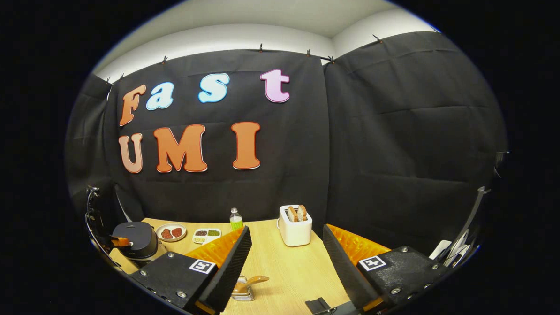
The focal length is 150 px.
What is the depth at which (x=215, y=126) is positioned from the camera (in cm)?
79.2

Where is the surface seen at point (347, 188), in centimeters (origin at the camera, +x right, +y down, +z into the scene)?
(40.6, 20.7, 82.2)

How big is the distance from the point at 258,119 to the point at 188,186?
0.630 m

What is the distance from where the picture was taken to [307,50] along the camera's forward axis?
892 mm

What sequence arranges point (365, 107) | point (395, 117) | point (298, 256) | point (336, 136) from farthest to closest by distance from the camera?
point (336, 136) → point (365, 107) → point (395, 117) → point (298, 256)

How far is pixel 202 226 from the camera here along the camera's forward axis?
2.432 feet

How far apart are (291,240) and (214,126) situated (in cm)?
78.1

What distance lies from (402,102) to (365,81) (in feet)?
0.936

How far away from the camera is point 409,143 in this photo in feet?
1.616

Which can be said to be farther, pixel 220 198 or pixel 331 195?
pixel 331 195

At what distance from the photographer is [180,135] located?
2.440ft

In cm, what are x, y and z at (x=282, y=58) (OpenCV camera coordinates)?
(1.0, -78.6, 83.9)

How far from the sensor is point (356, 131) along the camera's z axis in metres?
0.776

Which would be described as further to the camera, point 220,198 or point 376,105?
point 220,198

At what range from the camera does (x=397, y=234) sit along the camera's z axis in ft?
1.577

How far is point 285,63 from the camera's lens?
0.851 meters

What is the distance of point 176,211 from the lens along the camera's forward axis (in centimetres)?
77.5

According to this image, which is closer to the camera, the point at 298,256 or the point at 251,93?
the point at 298,256

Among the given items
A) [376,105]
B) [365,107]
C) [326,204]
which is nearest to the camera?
[376,105]

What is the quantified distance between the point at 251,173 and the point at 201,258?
31.84 inches

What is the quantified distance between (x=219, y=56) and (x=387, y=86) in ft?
3.480

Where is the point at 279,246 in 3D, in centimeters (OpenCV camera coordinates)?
(-0.6, 46.9, 58.6)

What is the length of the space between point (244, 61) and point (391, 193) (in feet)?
4.052
